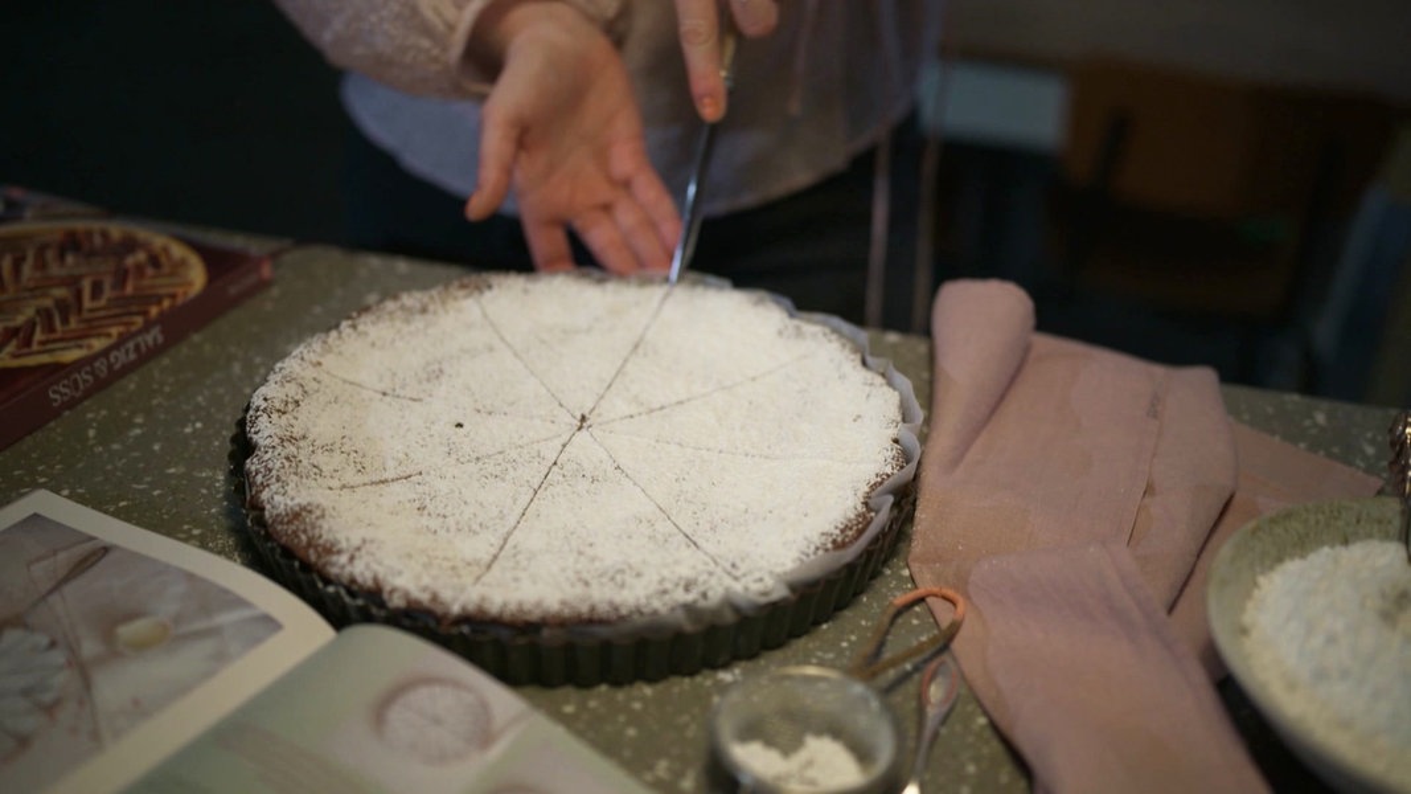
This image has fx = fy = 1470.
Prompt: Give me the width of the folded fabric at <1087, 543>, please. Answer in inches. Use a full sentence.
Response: The folded fabric at <1087, 543> has a width of 7.2 in.

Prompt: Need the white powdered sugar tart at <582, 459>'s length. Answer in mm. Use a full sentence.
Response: Along its longest axis, the white powdered sugar tart at <582, 459> measures 270 mm.

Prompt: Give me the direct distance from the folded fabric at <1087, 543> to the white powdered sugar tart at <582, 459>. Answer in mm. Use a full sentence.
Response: The actual distance between the folded fabric at <1087, 543> and the white powdered sugar tart at <582, 459> is close to 202 mm.

